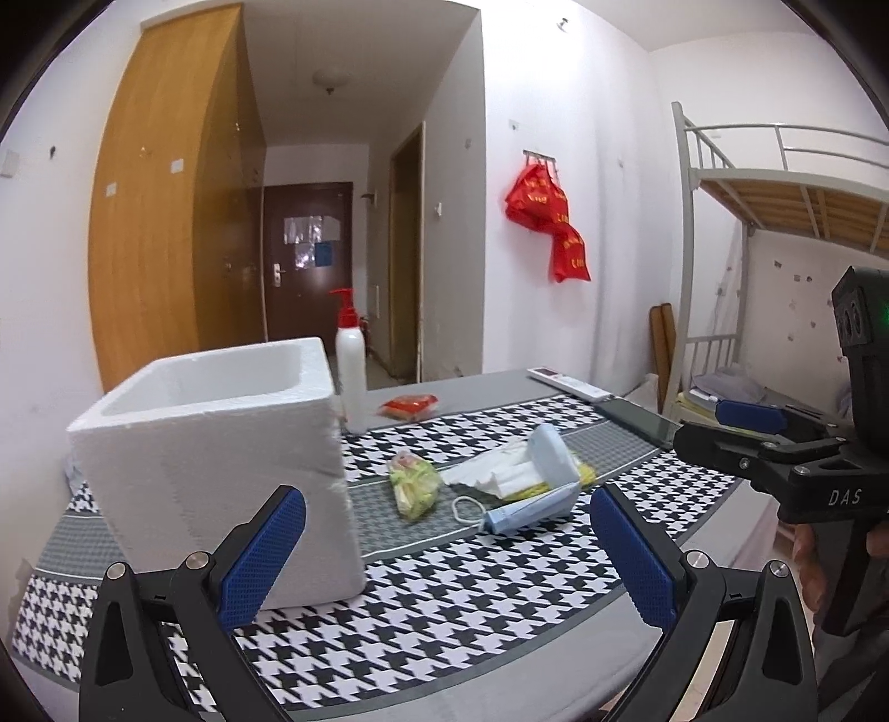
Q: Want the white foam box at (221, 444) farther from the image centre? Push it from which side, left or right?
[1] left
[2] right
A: [2]
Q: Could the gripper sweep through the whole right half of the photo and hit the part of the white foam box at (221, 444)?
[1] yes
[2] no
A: [2]
